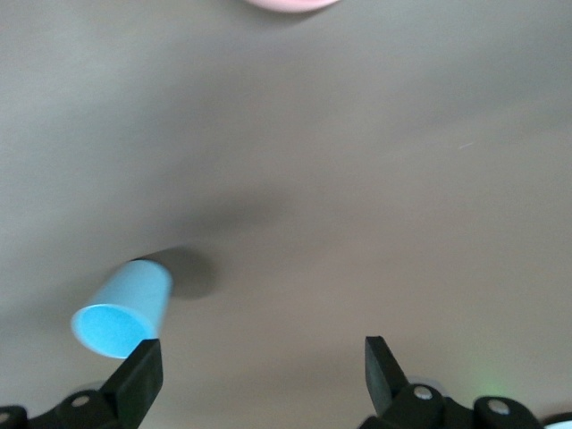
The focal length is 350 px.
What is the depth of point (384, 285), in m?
0.400
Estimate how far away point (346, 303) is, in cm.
41.6
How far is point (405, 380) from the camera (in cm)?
11.6
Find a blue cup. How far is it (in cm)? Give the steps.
Position in the image: (108, 315)
Edges: (91, 350), (168, 273)
Size in pixels = √((168 - 91)² + (350 - 273)²) = 109 px
Physical size ≈ 10.8 cm
Distance = focal length · physical size / size in pixels = 350 · 10.8 / 109 = 34.7 cm
